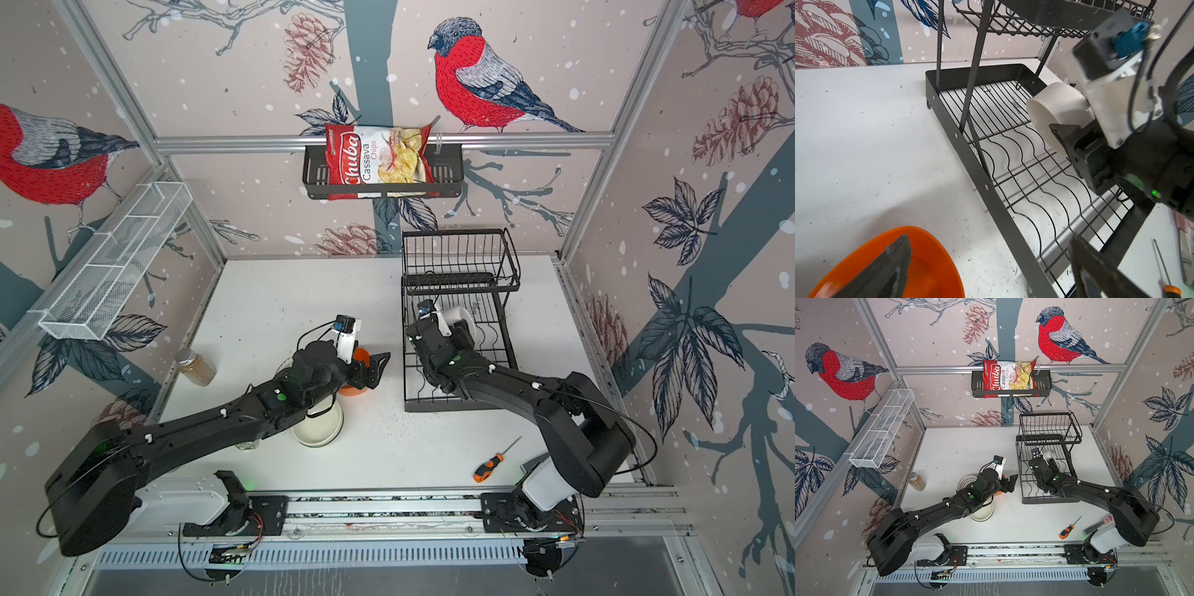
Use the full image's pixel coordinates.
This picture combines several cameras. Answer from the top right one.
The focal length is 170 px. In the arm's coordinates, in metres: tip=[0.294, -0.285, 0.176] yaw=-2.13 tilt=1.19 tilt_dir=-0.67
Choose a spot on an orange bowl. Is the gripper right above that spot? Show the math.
Orange bowl: at (936, 263)
Where the gripper would land: (954, 275)
Error right in the image ≈ -0.024 m
Error up in the image ≈ 0.007 m
Image right, in the arm's axes = (cos(yaw), sin(yaw)) = (cos(-2.13), sin(-2.13)) = (-0.531, -0.848)
Image up, in the arm's axes = (-sin(yaw), cos(yaw)) = (0.848, -0.531)
Move = error right × image right + error up × image up = -0.024 × (-0.531, -0.848) + 0.007 × (0.848, -0.531) = (0.019, 0.017) m
New position = tip + move = (0.294, -0.285) + (0.019, 0.017) = (0.313, -0.268) m
Length of the move = √(0.019² + 0.017²) = 0.025 m
Lined up (within 0.02 m)? 0.025 ≥ 0.02, so no
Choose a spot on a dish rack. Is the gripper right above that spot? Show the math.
Dish rack: at (971, 159)
Where the gripper would land: (954, 275)
Error right in the image ≈ 0.006 m
Error up in the image ≈ 0.139 m
Image right, in the arm's axes = (cos(yaw), sin(yaw)) = (cos(-2.13), sin(-2.13)) = (-0.531, -0.848)
Image up, in the arm's axes = (-sin(yaw), cos(yaw)) = (0.848, -0.531)
Move = error right × image right + error up × image up = 0.006 × (-0.531, -0.848) + 0.139 × (0.848, -0.531) = (0.115, -0.079) m
New position = tip + move = (0.294, -0.285) + (0.115, -0.079) = (0.409, -0.364) m
Length of the move = √(0.115² + (-0.079)²) = 0.140 m
Lined up (within 0.02 m)? 0.140 ≥ 0.02, so no
